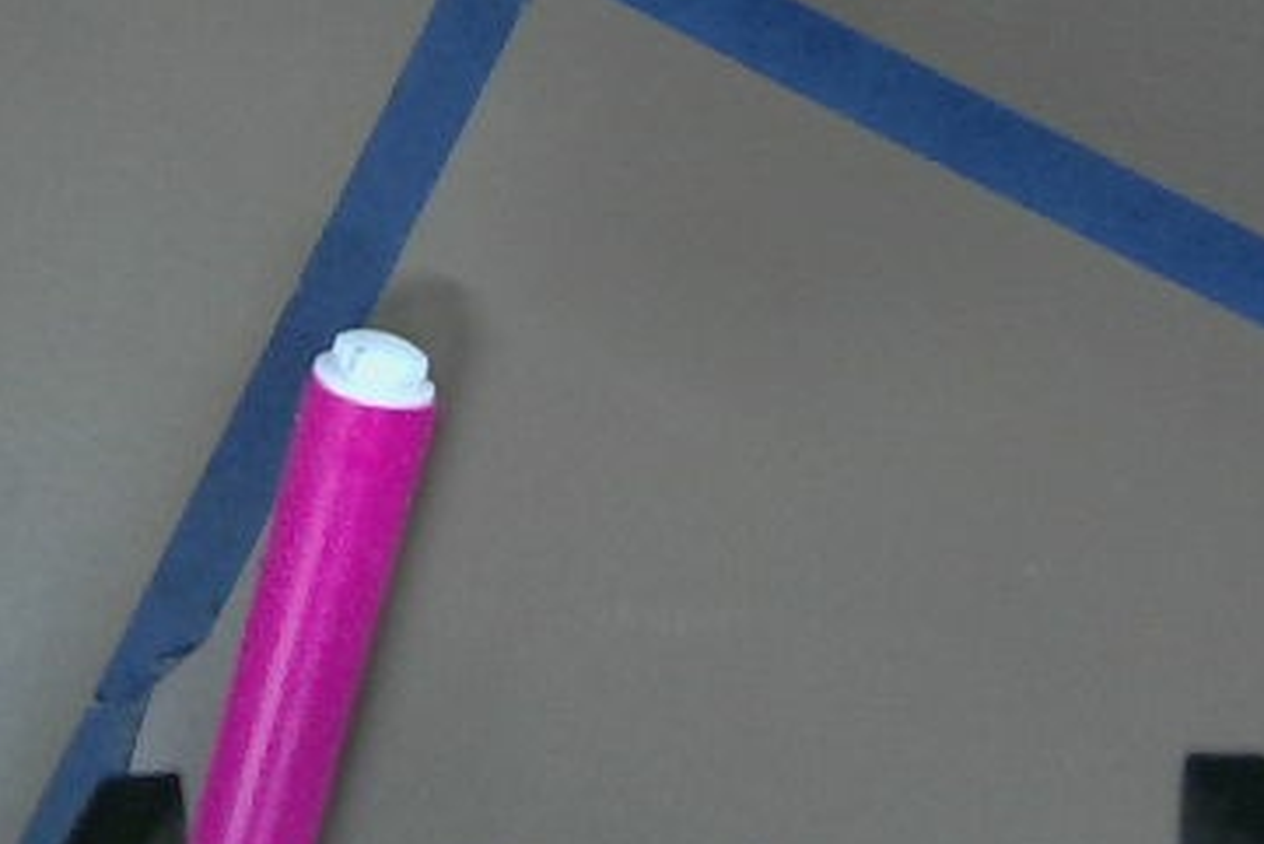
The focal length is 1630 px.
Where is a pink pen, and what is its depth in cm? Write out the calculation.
Location: (372, 400)
Opposite edges: (237, 682), (352, 713)
Size in pixels = sqrt((352 - 237)^2 + (713 - 682)^2) = 119 px
True size ≈ 1.5 cm
Distance from the camera = focal length * true size / size in pixels = 1630 * 1.5 / 119 = 20.5 cm
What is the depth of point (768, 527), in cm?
20.7
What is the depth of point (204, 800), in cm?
20.4
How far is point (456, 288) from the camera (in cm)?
20.3
